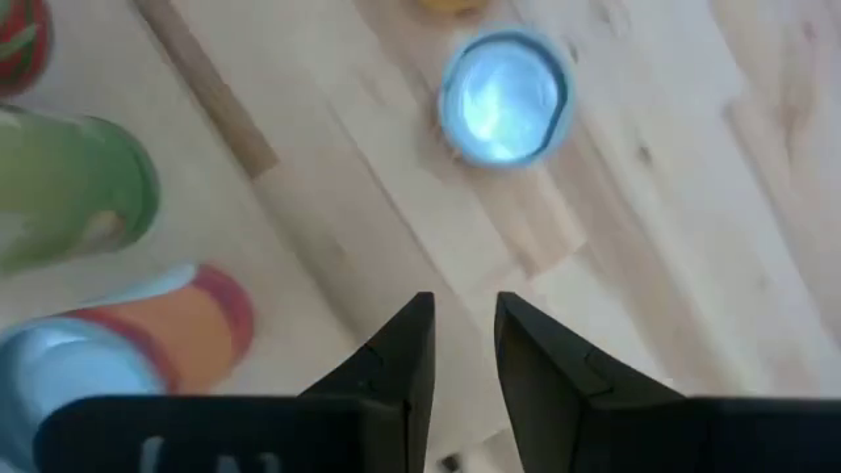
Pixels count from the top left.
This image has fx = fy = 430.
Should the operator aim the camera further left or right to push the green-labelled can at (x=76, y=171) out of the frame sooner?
Right.
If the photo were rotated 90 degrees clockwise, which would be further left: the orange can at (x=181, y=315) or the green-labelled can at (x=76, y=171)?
The orange can.
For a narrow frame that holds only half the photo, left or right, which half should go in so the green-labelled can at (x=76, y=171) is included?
Left.
